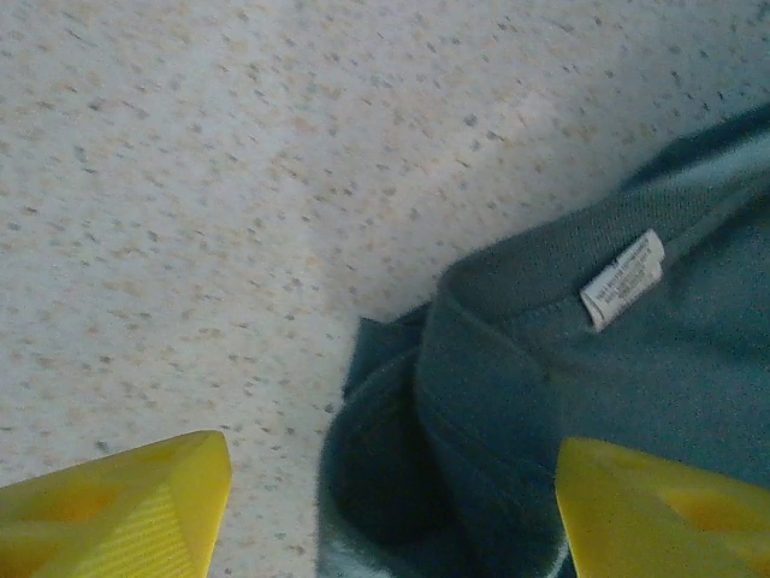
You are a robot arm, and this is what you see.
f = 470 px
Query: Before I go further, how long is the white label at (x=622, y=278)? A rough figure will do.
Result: 3 centimeters
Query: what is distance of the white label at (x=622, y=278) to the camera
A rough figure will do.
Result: 14 centimeters
